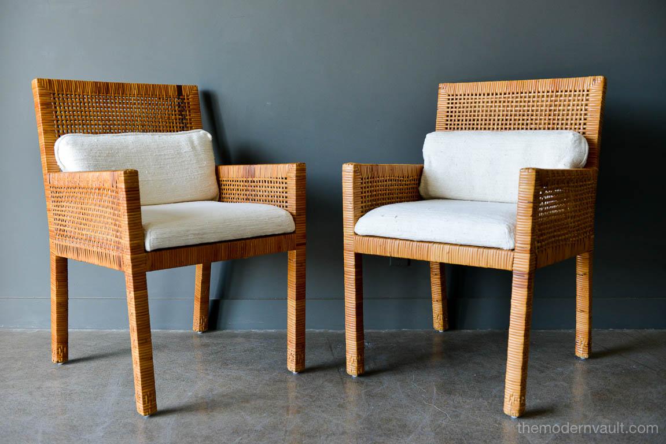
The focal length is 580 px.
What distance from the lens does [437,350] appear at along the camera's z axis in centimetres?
207

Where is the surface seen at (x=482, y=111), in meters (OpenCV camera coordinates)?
(0.54, -0.40, 2.10)

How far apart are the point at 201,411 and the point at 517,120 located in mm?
1415

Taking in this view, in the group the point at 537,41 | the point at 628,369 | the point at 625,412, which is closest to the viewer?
the point at 625,412

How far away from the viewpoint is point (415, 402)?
1.62 m

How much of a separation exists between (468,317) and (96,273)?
1.51 m

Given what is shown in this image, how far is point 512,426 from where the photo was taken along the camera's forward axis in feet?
4.80

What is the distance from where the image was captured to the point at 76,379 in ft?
5.95

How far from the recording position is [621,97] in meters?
2.21

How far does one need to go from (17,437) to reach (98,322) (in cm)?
95

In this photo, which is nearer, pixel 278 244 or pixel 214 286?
pixel 278 244

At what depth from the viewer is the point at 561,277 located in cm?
230

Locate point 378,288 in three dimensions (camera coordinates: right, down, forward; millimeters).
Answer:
(185, 271, 2354)

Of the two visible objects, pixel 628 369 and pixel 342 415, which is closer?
pixel 342 415

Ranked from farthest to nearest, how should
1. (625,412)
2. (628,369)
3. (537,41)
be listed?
(537,41), (628,369), (625,412)

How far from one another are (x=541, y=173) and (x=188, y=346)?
138 centimetres

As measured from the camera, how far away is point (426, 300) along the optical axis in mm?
2342

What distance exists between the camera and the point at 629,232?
2.27m

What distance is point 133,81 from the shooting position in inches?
89.8

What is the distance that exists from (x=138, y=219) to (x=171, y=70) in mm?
1020

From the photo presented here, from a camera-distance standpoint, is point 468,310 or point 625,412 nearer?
point 625,412

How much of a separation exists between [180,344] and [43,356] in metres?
0.46

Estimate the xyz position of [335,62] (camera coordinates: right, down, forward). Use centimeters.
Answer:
(1, -63, 227)
